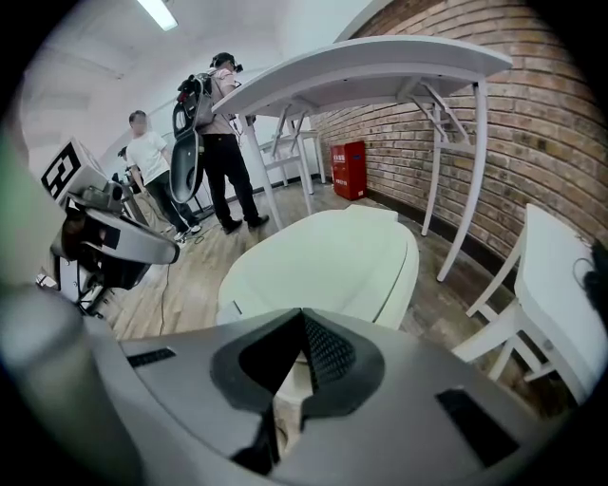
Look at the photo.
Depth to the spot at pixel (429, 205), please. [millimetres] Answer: about 615 mm
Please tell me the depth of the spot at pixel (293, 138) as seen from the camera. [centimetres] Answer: about 61.3 cm
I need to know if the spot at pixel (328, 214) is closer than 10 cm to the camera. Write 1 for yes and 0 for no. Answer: 0
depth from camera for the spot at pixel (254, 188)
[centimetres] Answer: about 245.7 cm
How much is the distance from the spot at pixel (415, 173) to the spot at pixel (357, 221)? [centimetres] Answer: about 87.9 cm
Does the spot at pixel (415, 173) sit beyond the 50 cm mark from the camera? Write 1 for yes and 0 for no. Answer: 1
